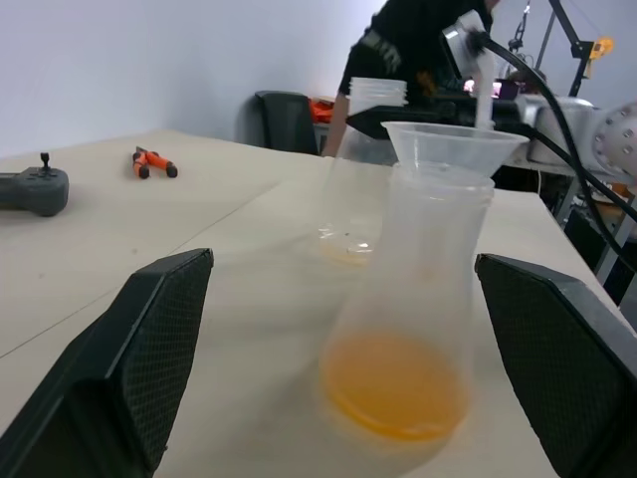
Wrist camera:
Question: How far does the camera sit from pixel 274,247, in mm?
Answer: 418 mm

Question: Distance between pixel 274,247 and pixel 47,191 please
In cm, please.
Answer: 25.2 cm

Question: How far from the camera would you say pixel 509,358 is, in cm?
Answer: 8.4 cm

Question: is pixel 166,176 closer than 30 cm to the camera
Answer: no

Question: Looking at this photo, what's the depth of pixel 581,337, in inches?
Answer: 2.5 in

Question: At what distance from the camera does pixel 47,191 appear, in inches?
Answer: 16.4 in

